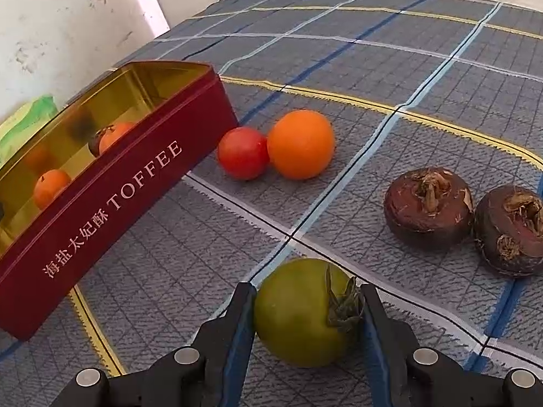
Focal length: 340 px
### How much jaw opening does the green fruit seen at <307, 306> require? Give it in m. Format: JSON
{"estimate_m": 0.034}

### depth from camera for the green fruit seen at <307, 306>
Give it in m. Format: JSON
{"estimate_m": 0.100}

